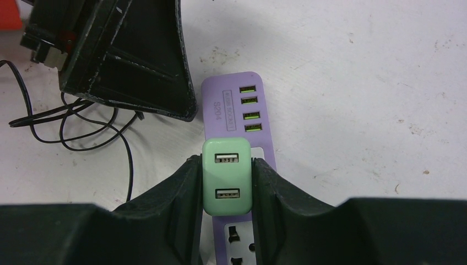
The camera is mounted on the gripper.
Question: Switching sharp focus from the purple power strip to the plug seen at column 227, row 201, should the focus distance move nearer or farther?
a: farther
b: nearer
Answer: b

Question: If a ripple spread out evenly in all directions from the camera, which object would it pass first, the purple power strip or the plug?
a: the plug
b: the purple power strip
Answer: a

